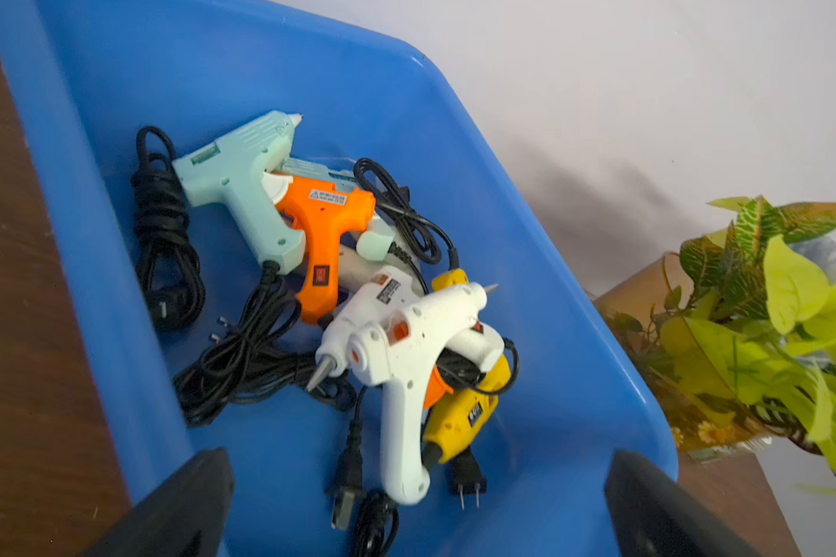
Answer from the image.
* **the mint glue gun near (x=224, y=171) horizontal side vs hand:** left
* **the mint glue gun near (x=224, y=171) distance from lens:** 11 in
